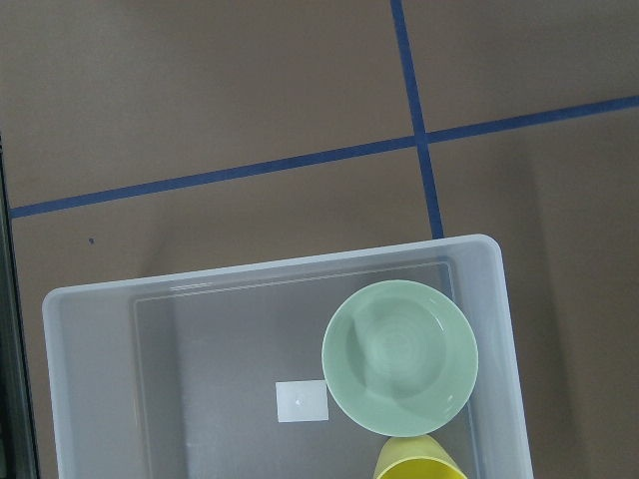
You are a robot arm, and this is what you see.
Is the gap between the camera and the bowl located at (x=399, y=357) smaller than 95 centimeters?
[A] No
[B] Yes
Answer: B
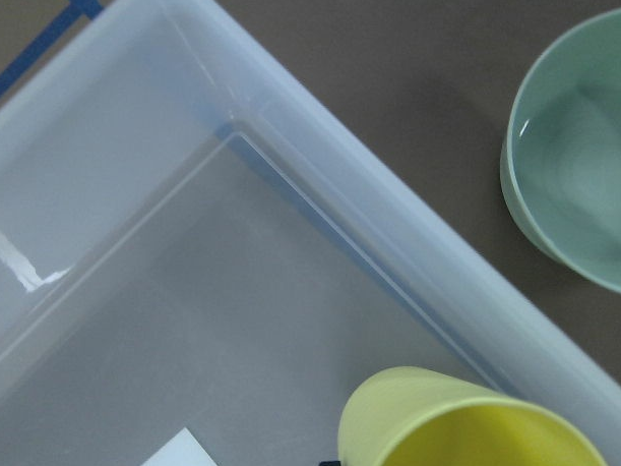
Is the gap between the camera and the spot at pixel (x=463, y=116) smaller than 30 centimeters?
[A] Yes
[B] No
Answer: A
